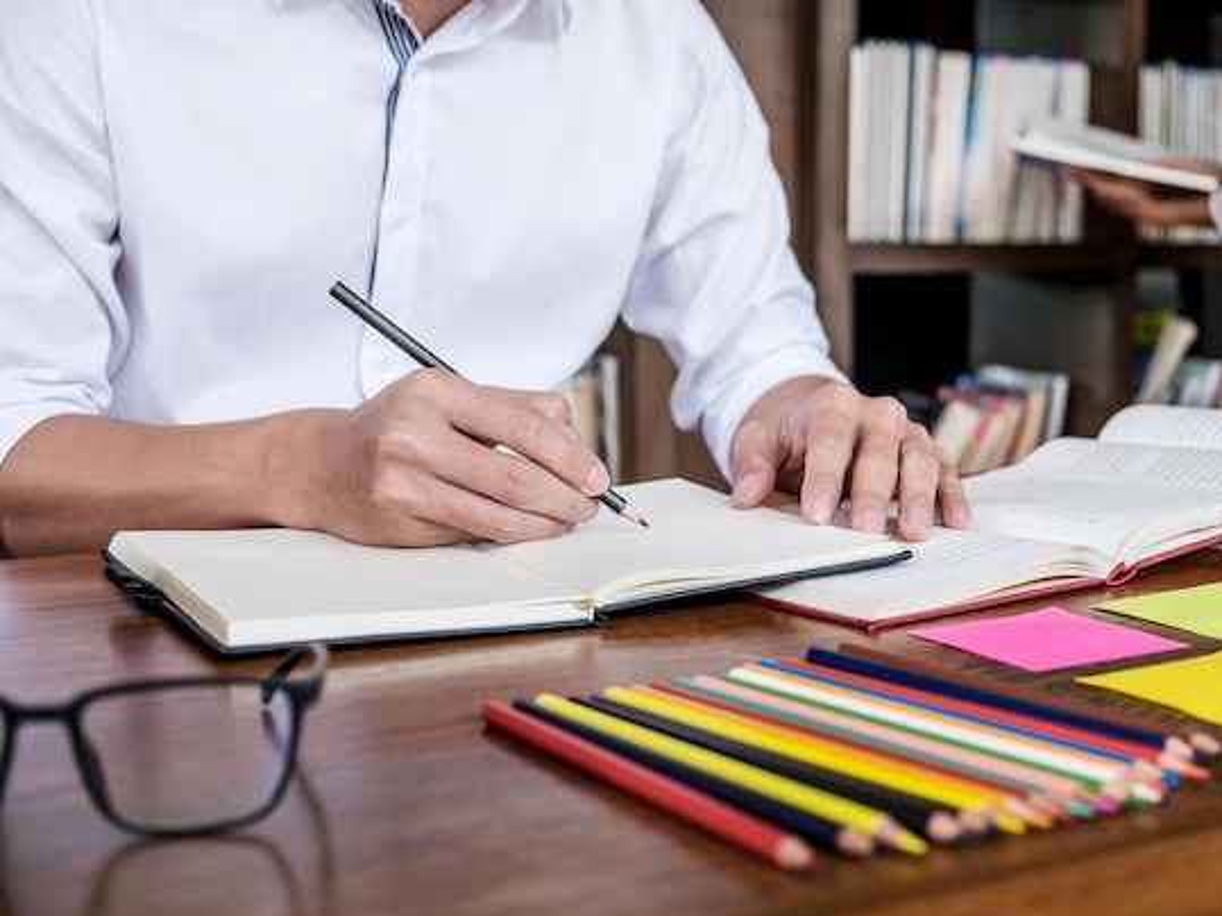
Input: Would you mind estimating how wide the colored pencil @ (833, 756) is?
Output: Approximately 7 millimetres.
